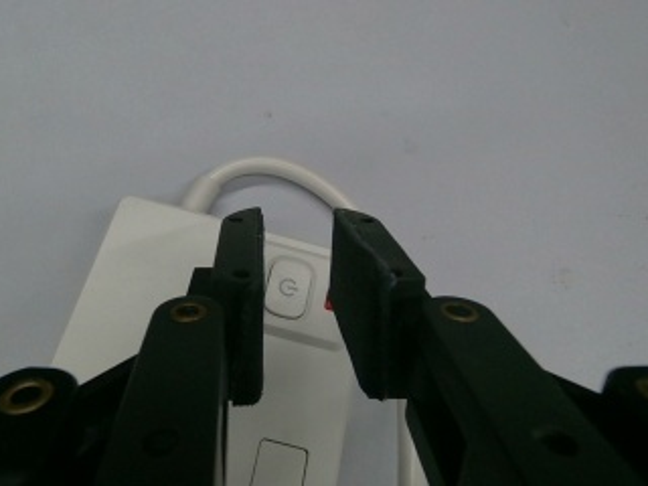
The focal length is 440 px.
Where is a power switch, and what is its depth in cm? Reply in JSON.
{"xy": [290, 280], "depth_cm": 13.7}
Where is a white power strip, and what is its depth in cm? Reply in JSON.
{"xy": [286, 432], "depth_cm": 12.2}
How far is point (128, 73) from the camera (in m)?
0.195
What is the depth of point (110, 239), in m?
0.139
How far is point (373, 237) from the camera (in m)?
0.092
